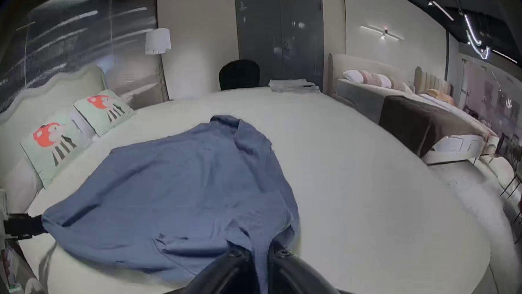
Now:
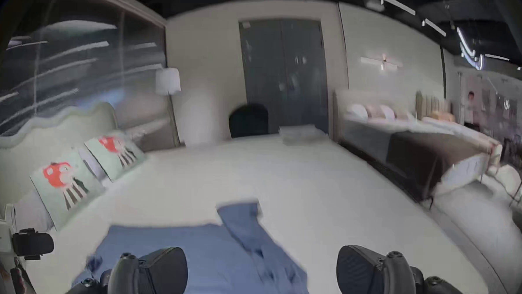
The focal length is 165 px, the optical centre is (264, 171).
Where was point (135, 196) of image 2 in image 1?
[120, 141]
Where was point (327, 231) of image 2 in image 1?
[307, 152]
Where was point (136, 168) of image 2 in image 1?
[123, 122]
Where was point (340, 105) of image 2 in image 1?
[336, 69]
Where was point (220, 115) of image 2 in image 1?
[211, 71]
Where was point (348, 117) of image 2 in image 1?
[343, 80]
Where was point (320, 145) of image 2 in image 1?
[311, 95]
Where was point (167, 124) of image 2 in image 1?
[157, 85]
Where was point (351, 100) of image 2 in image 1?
[347, 65]
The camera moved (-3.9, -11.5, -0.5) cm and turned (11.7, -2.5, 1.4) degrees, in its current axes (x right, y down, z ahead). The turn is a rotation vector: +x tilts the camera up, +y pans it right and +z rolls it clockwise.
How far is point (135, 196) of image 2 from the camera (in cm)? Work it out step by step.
In image 1: (120, 141)
Lens distortion: too large to triangulate
Depth by eye: about 59.3 cm
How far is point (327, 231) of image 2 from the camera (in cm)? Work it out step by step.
In image 1: (307, 152)
Lens distortion: too large to triangulate
Depth by eye: about 35.9 cm
